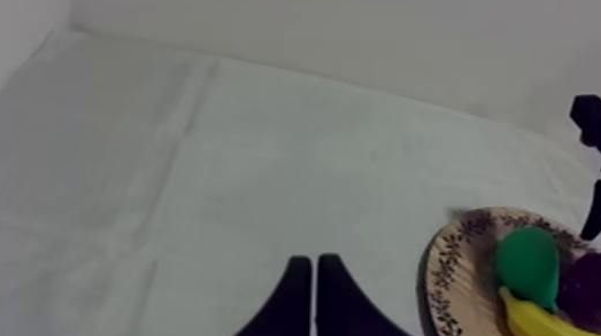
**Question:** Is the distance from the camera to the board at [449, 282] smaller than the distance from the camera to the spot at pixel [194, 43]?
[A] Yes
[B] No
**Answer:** A

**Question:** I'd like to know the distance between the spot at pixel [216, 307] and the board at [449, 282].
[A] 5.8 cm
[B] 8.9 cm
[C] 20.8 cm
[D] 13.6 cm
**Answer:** C

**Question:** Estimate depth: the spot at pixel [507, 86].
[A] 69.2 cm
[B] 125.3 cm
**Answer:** A

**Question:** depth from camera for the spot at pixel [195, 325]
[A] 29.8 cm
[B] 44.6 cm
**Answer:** A

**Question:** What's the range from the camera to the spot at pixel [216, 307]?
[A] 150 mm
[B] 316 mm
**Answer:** B

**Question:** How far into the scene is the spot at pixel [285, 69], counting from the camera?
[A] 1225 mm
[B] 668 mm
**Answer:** B

